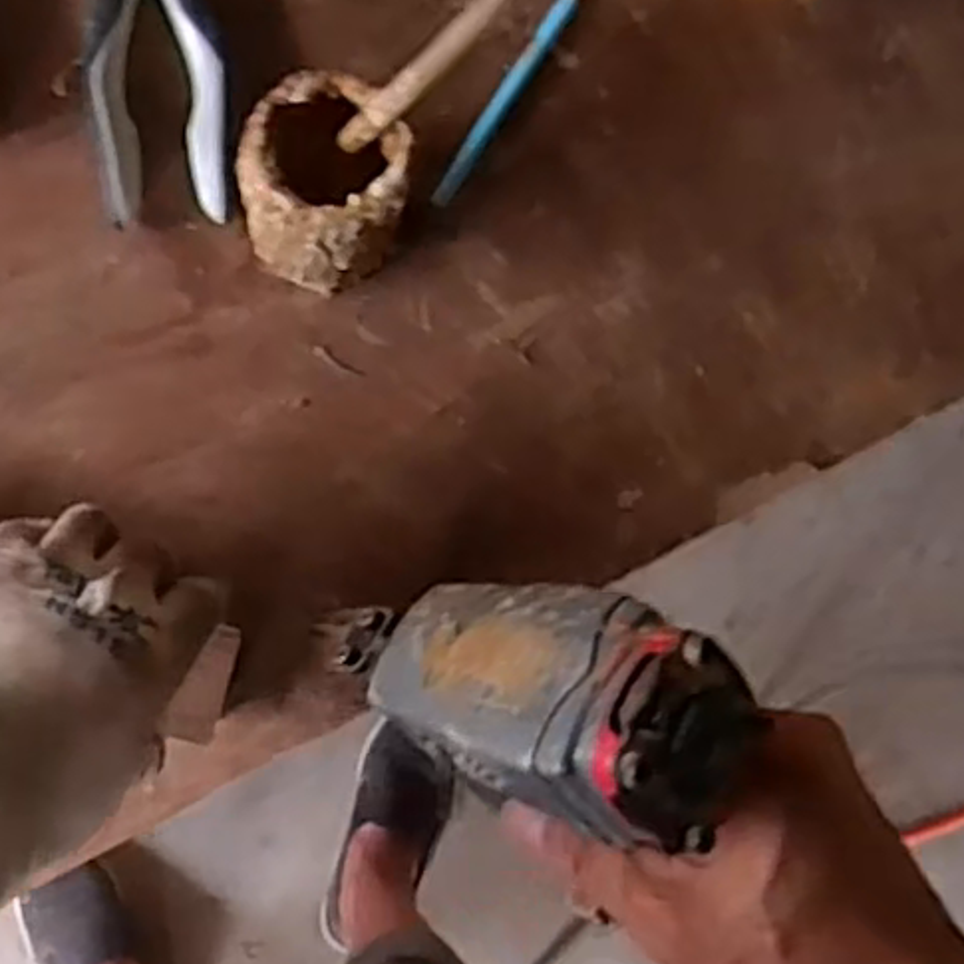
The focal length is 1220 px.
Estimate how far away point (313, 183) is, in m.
0.488
